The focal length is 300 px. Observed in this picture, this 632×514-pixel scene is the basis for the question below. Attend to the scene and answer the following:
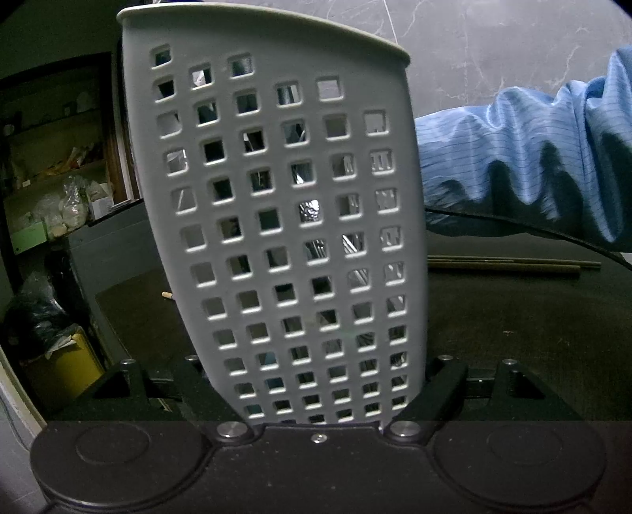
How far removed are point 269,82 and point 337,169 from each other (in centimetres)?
2.9

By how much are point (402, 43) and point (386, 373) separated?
577 millimetres

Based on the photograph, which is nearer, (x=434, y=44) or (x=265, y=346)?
(x=265, y=346)

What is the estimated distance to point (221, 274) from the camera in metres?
0.08

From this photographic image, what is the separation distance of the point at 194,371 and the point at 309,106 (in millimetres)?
88

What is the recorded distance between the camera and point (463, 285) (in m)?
0.26

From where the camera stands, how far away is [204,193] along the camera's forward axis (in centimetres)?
7.1

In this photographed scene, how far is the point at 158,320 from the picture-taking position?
0.28m

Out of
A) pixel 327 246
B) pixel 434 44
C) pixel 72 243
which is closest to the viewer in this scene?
pixel 327 246

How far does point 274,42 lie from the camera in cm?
5.7

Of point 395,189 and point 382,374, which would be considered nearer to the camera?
point 395,189

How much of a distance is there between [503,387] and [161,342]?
25.4cm

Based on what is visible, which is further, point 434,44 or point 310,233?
point 434,44

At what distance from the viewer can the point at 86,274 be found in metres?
0.88

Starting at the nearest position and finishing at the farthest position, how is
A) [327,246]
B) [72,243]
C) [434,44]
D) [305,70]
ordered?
[305,70] < [327,246] < [434,44] < [72,243]

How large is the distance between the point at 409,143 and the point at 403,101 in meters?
0.01

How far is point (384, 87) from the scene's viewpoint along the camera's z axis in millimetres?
67

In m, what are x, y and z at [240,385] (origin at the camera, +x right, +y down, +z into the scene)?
(-0.026, 0.039, 0.094)

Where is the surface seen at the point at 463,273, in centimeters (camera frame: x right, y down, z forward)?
(15.5, 0.0, 28.7)

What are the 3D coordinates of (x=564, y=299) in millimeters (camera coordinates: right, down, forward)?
(218, 23, 191)

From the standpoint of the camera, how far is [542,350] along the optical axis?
15.0 cm

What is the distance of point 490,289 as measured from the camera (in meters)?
0.24

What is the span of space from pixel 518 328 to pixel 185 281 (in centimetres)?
21.6
